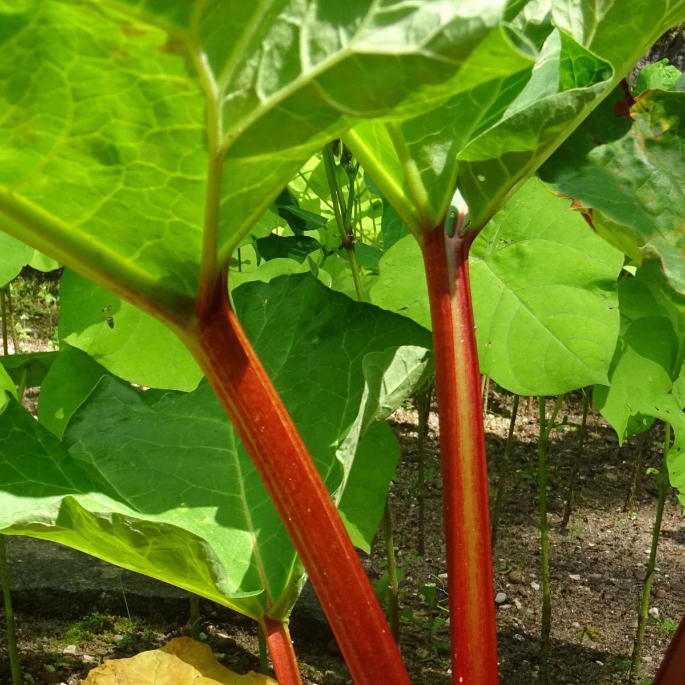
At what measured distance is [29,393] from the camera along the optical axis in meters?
2.46

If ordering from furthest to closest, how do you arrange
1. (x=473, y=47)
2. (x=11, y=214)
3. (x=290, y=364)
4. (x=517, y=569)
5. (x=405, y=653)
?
1. (x=517, y=569)
2. (x=405, y=653)
3. (x=290, y=364)
4. (x=11, y=214)
5. (x=473, y=47)

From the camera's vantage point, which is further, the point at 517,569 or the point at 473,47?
the point at 517,569

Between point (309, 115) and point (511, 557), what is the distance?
5.87 feet

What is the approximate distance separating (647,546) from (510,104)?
1.87 metres

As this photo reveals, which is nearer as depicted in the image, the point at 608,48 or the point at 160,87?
the point at 160,87

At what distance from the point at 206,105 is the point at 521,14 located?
0.78 ft

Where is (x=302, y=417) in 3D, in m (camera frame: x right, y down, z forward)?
(-0.03, 0.06, 0.63)

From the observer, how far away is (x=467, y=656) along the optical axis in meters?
0.44

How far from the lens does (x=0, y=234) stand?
875mm

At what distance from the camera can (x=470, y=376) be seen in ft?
1.57

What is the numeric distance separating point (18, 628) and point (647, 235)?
1.35m

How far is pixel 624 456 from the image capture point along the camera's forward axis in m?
2.81

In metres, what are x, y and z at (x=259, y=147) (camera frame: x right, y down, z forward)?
(-0.04, -0.09, 0.36)

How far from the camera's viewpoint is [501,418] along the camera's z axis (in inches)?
124

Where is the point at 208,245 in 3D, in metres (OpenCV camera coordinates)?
(-0.07, -0.05, 0.40)

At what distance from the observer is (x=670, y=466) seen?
94 cm

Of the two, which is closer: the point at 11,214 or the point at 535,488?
the point at 11,214

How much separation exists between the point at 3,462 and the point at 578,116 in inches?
17.5

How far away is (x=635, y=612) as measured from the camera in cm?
170

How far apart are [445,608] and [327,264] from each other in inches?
31.3

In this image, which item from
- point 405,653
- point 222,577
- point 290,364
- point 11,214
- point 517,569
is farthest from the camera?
point 517,569

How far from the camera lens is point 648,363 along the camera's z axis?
104cm
